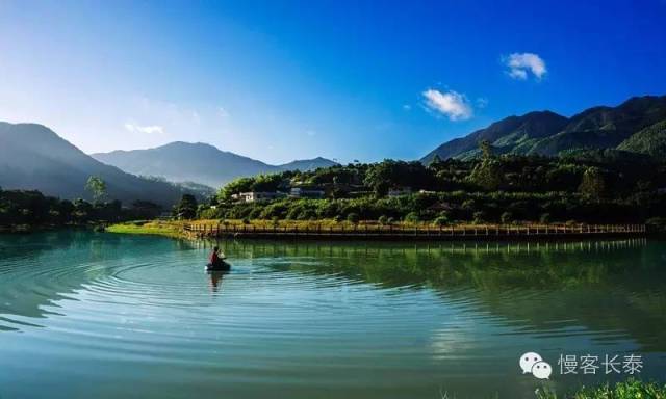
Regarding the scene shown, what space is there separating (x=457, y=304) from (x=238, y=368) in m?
9.44

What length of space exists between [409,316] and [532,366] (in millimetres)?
5797

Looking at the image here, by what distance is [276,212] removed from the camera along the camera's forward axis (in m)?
75.0

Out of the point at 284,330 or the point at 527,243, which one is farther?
the point at 527,243

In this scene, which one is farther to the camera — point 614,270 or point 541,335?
point 614,270

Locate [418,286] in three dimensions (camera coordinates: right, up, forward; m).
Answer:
(3.65, -3.69, 22.61)

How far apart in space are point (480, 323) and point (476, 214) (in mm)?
51262

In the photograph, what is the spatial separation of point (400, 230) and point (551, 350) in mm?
43241

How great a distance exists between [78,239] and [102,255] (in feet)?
85.9

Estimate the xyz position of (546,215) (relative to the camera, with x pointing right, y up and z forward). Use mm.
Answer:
(25837, -1949, 64312)

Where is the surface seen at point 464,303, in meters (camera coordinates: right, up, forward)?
(4.53, -3.60, 18.33)

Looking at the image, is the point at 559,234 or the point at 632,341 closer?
the point at 632,341

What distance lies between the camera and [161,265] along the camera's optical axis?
31391 mm

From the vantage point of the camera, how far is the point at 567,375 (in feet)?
33.7

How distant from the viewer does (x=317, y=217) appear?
69500 millimetres

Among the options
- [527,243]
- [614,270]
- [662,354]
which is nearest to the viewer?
[662,354]

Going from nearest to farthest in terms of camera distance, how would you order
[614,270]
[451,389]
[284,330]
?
[451,389]
[284,330]
[614,270]

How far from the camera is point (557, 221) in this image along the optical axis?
65.7 m

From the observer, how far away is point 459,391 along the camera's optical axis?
378 inches

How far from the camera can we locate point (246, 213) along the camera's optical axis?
3071 inches

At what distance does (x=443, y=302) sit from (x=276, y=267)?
1359 cm

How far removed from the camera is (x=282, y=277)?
83.1 feet

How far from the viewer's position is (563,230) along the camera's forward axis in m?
55.4
